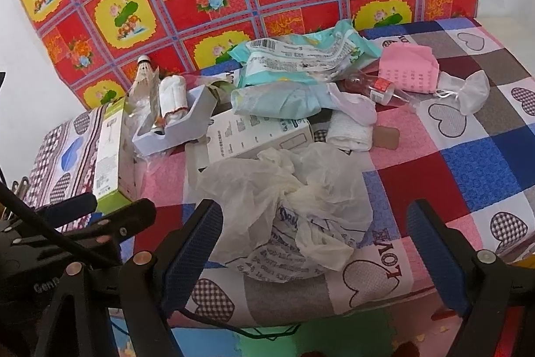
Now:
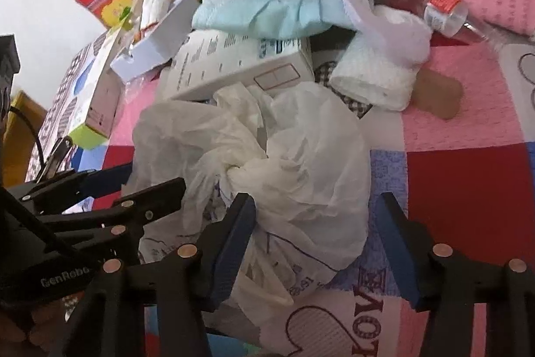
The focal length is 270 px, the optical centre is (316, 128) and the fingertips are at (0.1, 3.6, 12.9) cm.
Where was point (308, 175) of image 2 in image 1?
[335, 188]
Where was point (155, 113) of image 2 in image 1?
[224, 167]
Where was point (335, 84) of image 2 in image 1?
[329, 142]
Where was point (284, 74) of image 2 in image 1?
[298, 139]
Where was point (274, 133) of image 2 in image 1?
[310, 171]
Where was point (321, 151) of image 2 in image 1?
[340, 174]
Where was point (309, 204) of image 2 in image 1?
[340, 202]
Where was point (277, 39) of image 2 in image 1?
[292, 119]
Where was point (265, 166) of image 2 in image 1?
[310, 188]
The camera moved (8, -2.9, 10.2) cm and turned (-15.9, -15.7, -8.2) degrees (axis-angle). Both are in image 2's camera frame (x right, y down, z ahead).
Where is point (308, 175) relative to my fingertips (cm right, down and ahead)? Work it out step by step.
Same point in image 1: (335, 188)
Lens distortion: small
With the camera's turn undone = (335, 188) rotated by (15.9, 15.7, 8.2) degrees = (408, 121)
Parallax in x = 408 - 308 = 100 px
Pixels from centre = 408 - 316 = 92 px
Depth = (focal length · move right - pixels from centre · move ahead) / parallax = (270 · 8 - 92 · 10.2) / 100 = (2160 - 938.4) / 100 = 1221.6 / 100 = 12.2 cm
Right of the camera = (x - centre x) · depth / focal length = (308 - 316) · 12.2 / 270 = -0.4 cm
Down from the camera = (y - centre y) · depth / focal length = (175 - 128) · 12.2 / 270 = 2.1 cm
Offset = (right, down, depth) - fingertips = (-0.4, 2.1, 12.2) - (0.1, 3.6, 12.9) = (-0.5, -1.5, -0.7) cm
Between the fingers? maybe
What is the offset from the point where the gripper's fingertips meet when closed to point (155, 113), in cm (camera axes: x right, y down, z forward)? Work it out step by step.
Same point in image 1: (224, 167)
Lens distortion: too large to triangulate
Estimated depth ≈ 14.4 cm
Right of the camera ≈ -9.9 cm
Down from the camera ≈ -0.9 cm
Offset = (right, down, depth) - fingertips = (-9.9, -0.9, 14.4) - (0.1, 3.6, 12.9) = (-10.0, -4.5, 1.5) cm
Between the fingers? no
